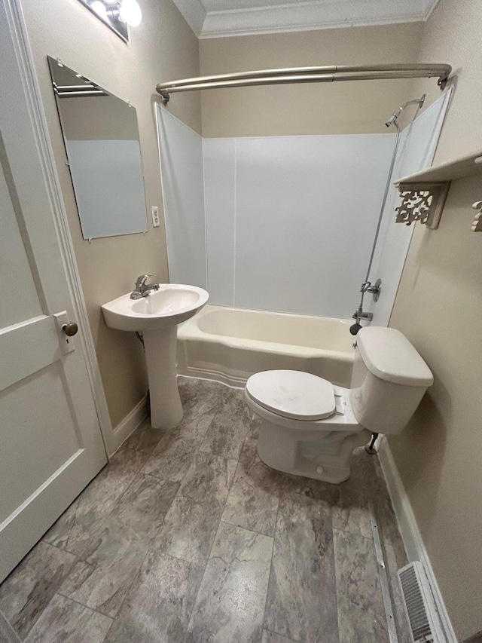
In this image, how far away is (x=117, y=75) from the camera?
46.6 inches

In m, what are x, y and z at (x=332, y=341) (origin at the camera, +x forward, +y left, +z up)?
(2.32, -0.84, -0.19)

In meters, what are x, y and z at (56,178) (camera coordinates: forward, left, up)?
(0.93, 0.68, 0.53)

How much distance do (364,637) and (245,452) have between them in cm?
77

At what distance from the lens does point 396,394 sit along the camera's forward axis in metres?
0.94

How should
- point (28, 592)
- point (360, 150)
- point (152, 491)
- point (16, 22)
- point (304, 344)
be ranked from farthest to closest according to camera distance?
point (304, 344) > point (360, 150) > point (152, 491) > point (28, 592) > point (16, 22)

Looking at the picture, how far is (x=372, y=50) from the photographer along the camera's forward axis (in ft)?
5.56

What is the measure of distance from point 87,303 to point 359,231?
6.68 feet

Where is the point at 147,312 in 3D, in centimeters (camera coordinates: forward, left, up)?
(143, 53, 5)

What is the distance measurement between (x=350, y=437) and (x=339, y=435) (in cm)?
5

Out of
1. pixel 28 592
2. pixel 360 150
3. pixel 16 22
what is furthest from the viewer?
pixel 360 150

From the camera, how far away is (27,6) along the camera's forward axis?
0.79 metres

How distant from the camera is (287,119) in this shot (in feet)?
6.43

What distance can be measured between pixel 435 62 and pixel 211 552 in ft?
8.63

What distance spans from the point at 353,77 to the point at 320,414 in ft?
5.35

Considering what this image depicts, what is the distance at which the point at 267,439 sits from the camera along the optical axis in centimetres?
132

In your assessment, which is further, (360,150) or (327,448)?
(360,150)

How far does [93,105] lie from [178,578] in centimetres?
191

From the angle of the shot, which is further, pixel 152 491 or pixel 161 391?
pixel 161 391

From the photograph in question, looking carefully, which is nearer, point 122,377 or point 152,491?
point 152,491

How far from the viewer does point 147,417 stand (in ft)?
5.51

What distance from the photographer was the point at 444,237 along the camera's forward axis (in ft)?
3.45

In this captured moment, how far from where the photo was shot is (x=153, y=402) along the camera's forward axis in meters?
1.55
